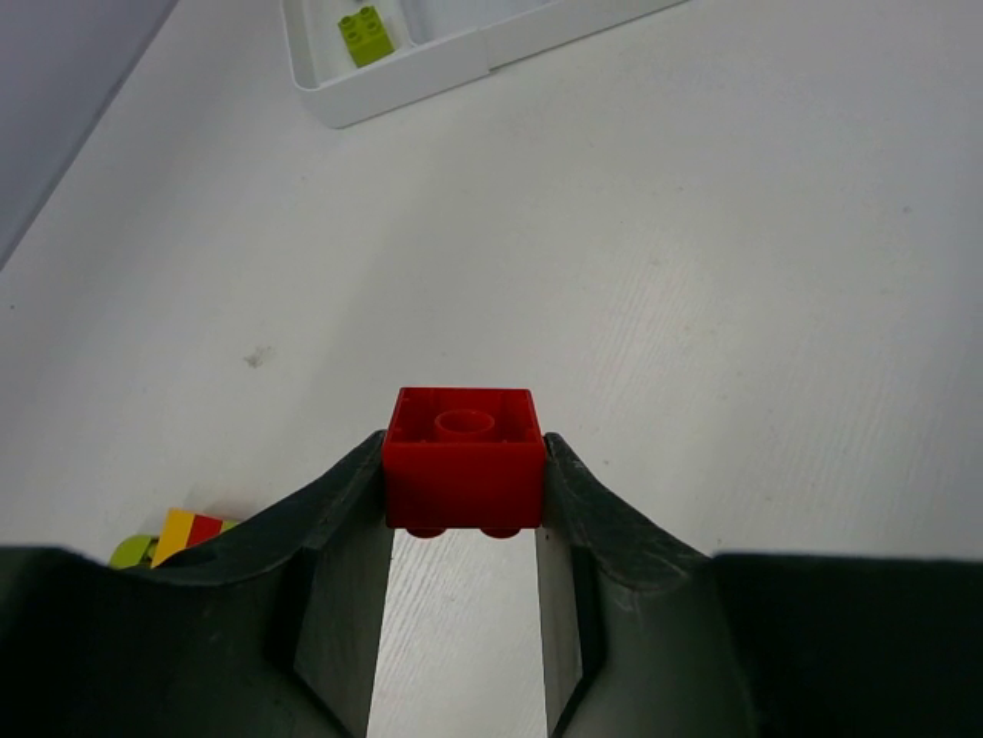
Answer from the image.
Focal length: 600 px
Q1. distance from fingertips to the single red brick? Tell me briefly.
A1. About 3.3 cm from the single red brick.

